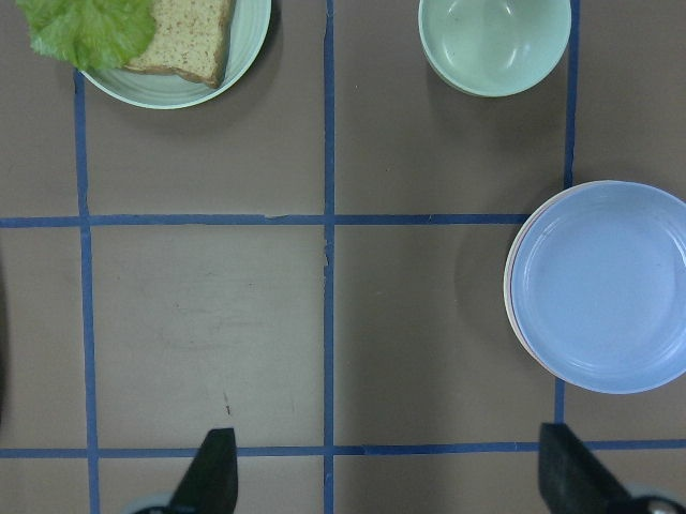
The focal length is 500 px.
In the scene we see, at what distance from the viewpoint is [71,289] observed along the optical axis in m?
0.505

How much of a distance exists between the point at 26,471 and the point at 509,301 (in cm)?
53.0

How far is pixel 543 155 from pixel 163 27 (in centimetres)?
38.5

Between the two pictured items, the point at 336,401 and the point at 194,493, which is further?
the point at 336,401

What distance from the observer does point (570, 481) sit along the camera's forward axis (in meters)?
0.119

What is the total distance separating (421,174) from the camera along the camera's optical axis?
1.642 feet

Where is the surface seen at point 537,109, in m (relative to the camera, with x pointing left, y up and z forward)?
(-0.184, 0.144, 0.495)

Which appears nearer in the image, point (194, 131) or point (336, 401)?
point (194, 131)

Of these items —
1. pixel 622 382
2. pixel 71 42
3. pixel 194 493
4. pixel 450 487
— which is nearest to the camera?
pixel 194 493

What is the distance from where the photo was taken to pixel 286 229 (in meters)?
0.503

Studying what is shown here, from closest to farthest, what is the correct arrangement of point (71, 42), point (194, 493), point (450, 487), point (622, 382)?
1. point (194, 493)
2. point (71, 42)
3. point (622, 382)
4. point (450, 487)

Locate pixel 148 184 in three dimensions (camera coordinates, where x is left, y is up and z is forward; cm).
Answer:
(20.0, 7.0, 49.4)

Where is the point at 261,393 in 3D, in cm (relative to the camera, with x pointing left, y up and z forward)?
(9.4, -14.3, 52.1)

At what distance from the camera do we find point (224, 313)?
0.510 meters

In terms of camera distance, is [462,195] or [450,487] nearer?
[462,195]

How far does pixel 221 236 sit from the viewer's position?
50.2cm

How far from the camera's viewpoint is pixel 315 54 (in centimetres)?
48.4

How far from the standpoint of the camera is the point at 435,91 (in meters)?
0.491

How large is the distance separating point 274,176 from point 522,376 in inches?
12.96

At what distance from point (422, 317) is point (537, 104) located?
0.241 metres

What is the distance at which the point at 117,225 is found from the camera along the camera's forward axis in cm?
49.8

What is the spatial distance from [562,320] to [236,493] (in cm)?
44.5

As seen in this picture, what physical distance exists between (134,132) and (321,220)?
0.200 m
